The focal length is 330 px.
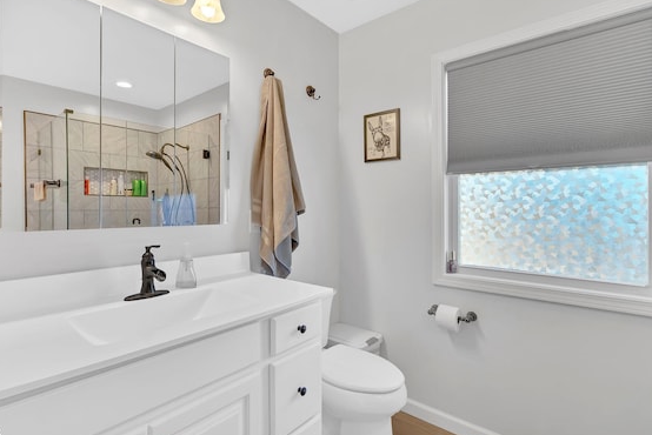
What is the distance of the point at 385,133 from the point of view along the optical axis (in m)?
2.06

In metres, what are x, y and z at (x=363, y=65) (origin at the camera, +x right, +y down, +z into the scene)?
(0.24, -1.00, 2.16)

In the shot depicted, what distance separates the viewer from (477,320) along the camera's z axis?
70.4 inches

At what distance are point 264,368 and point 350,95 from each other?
178 cm

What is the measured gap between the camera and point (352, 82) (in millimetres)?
2218

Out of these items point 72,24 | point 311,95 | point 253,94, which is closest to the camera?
point 72,24

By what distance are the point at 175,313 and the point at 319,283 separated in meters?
1.11

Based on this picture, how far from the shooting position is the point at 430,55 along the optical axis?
189 centimetres

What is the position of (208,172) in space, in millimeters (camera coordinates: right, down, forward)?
(-538, -210, 1502)

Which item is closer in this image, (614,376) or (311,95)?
(614,376)

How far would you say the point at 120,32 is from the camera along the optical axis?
122 centimetres

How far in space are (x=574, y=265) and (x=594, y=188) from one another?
358 mm

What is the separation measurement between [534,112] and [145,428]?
191 centimetres

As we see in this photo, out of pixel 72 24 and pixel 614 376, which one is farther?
pixel 614 376

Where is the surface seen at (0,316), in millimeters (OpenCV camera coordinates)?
(-947, 287, 950)

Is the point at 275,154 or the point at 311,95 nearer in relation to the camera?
the point at 275,154

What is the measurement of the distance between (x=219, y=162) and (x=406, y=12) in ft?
4.73

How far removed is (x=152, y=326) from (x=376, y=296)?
1388 millimetres

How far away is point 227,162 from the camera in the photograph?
159cm

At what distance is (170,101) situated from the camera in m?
1.37

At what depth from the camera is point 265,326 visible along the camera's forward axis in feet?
3.48

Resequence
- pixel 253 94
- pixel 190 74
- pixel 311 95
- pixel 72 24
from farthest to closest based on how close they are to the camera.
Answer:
pixel 311 95 → pixel 253 94 → pixel 190 74 → pixel 72 24

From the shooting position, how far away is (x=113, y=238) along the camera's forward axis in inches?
48.1
